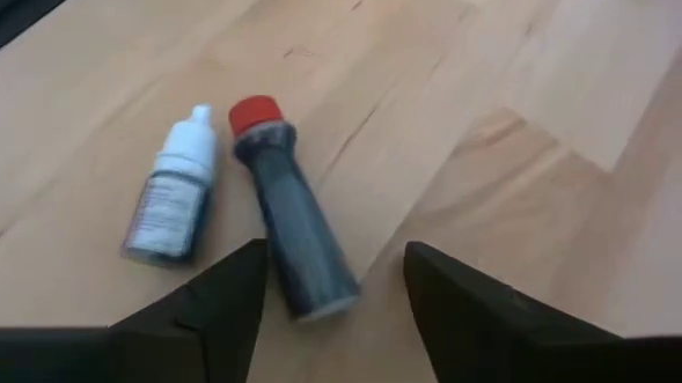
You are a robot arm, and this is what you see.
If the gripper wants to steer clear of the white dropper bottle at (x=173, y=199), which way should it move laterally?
right
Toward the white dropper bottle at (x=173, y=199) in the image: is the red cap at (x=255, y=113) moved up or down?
down
